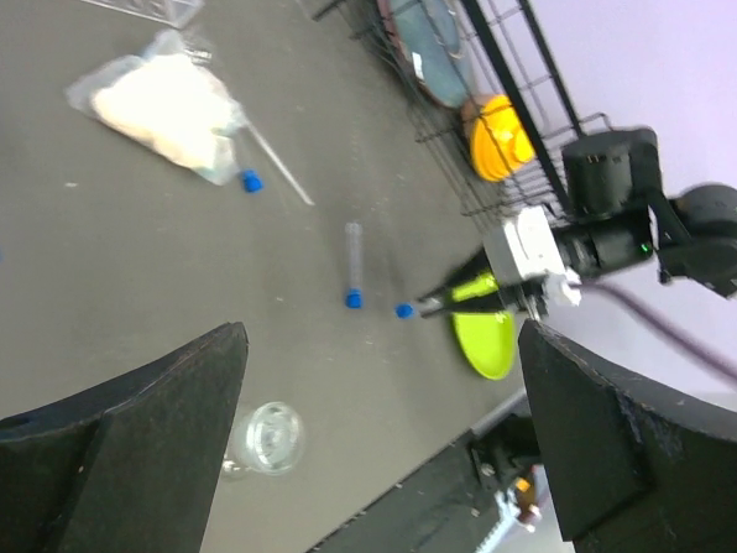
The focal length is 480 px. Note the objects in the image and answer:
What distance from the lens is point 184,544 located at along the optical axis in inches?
4.18

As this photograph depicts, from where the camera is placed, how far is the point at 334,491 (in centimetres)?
39.8

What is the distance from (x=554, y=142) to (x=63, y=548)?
870mm

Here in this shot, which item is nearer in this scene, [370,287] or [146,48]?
[146,48]

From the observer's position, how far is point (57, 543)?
2.74 inches

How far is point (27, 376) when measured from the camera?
0.259m

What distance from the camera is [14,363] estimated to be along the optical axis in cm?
25.6

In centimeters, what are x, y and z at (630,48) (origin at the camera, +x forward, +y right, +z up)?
(75.6, 42.0, 36.6)

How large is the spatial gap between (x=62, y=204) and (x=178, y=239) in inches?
2.94

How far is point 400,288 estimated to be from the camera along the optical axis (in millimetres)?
530

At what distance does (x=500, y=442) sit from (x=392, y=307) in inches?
9.12

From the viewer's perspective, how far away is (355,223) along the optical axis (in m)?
0.499

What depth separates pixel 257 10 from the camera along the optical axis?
46.1cm

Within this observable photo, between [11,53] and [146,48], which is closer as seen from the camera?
[11,53]

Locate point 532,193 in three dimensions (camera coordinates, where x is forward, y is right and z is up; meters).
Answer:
(0.831, 0.285, 0.144)

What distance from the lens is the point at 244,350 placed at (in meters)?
0.153

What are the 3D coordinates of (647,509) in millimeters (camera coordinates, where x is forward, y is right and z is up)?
(75, 44, -37)

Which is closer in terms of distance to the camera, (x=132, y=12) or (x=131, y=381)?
(x=131, y=381)

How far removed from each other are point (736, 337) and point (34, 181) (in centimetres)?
88.4

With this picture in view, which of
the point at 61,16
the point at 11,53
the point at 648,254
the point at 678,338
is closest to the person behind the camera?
the point at 11,53

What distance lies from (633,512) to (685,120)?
827 millimetres

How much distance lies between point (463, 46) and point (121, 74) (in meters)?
0.497

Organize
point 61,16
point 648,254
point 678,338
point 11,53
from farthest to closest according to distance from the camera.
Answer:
point 678,338, point 648,254, point 61,16, point 11,53
